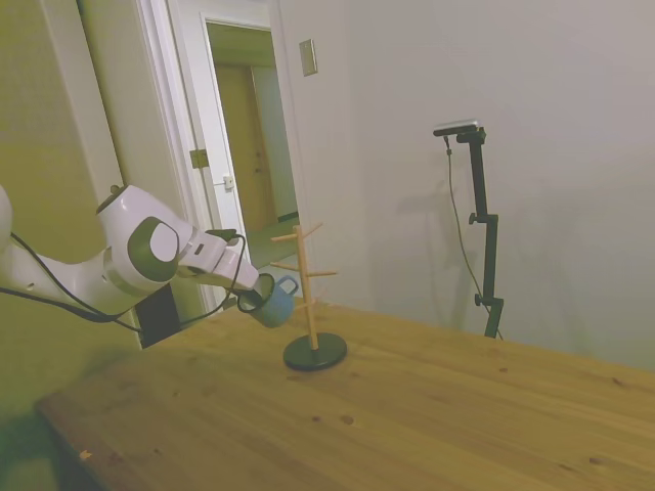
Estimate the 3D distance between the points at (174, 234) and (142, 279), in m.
0.093
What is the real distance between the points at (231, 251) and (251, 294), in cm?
14.5
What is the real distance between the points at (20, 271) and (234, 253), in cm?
29.0
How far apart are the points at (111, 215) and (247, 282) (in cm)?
23.2
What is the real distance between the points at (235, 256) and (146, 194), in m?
0.170
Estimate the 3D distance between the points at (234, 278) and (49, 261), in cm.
26.3
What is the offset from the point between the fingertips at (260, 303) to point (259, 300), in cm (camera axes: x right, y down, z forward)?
0.0, -0.8, -1.2
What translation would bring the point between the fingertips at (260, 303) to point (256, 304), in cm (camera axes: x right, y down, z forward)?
-0.5, -0.1, -1.9
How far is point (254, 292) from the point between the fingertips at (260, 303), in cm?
3.8
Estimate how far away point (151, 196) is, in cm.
64.5
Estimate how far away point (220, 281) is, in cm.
73.4
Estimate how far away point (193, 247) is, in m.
0.679
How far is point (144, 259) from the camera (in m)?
0.565
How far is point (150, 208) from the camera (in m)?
0.629
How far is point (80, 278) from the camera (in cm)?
59.5
